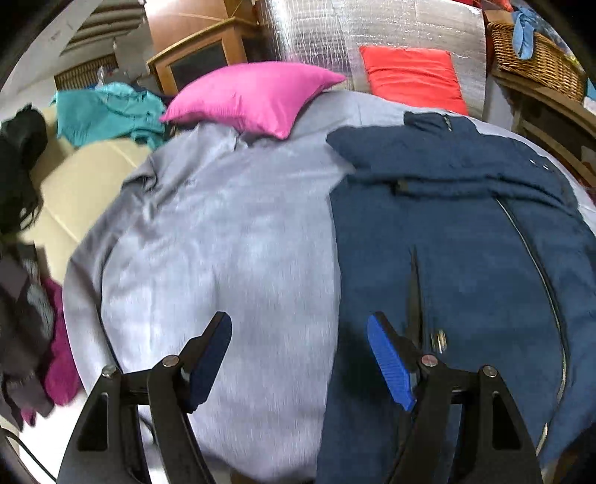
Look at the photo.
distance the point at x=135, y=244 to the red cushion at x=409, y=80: 955 mm
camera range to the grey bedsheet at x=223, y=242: 260 mm
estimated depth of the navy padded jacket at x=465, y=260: 156 mm
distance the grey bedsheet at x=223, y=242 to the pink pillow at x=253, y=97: 322 mm
